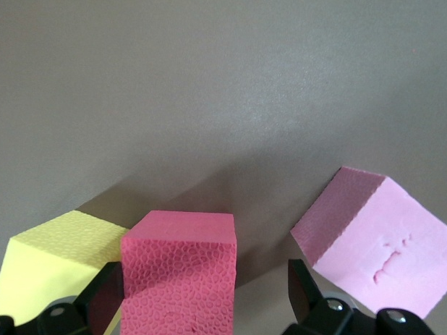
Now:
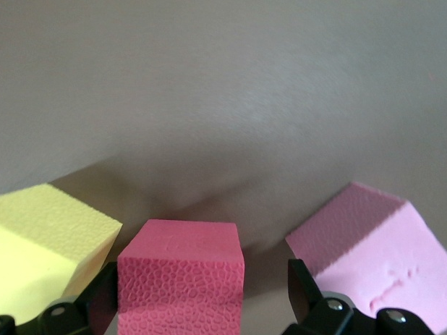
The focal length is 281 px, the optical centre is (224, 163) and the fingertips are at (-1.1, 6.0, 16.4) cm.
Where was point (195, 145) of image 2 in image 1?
[203, 153]
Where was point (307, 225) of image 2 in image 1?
[307, 215]
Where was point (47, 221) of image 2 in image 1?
[82, 241]
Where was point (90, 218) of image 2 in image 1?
[118, 235]
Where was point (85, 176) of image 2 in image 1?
[108, 197]
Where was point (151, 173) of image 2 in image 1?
[167, 185]
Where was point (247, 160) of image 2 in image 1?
[253, 158]
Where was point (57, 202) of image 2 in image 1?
[87, 225]
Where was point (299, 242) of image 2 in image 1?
[301, 232]
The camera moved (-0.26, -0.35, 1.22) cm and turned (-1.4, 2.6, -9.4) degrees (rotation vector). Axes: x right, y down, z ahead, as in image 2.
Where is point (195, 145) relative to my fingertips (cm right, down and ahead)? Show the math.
Match in image 1: (203, 153)
Lens distortion: small
Without the rotation = (203, 153) rotated by (1.4, -2.6, 9.4) degrees = (193, 142)
Parallax in y = 142 − 145 = -3 px, too small to triangulate
Depth by eye ≈ 18.1 cm
Right of the camera = (x − centre x) × depth / focal length = (195 − 224) × 18.1 / 281 = -1.9 cm
Down from the camera = (y − centre y) × depth / focal length = (145 − 163) × 18.1 / 281 = -1.2 cm
From the fingertips = (right, down, depth) − fingertips = (-1.9, -1.2, 18.1) − (-1.1, 6.0, 16.4) = (-0.8, -7.2, 1.7) cm
Between the fingers? no
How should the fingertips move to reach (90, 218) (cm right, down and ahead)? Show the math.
Match in image 1: (118, 235)
Lens distortion: small
Without the rotation = (118, 235) rotated by (1.4, -2.6, 9.4) degrees = (94, 210)
Parallax in y = 210 − 218 = -8 px, too small to triangulate
Depth by eye ≈ 17.3 cm
Right of the camera ≈ -8.4 cm
Down from the camera ≈ 3.5 cm
From the fingertips = (right, down, depth) − fingertips = (-8.4, 3.5, 17.3) − (-1.1, 6.0, 16.4) = (-7.3, -2.5, 0.9) cm
Between the fingers? no
